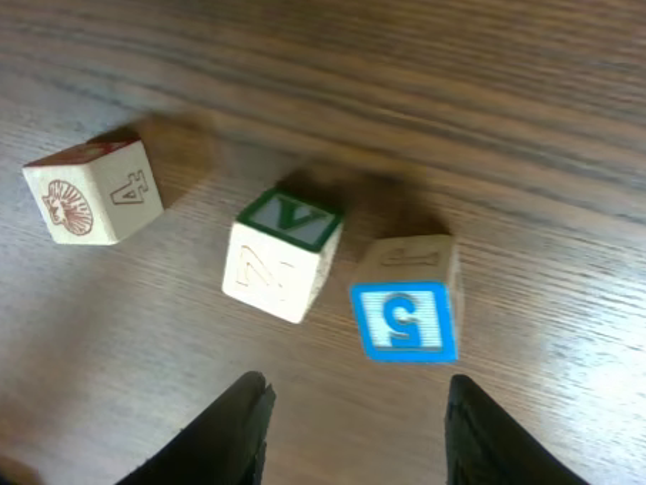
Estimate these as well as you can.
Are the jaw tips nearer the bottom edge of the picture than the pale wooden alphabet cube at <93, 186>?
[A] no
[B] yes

B

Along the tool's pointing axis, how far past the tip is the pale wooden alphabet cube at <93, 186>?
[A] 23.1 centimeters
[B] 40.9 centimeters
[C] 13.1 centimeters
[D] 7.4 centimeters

D

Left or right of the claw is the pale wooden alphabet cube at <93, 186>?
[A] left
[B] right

A

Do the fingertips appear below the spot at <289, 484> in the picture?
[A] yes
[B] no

B

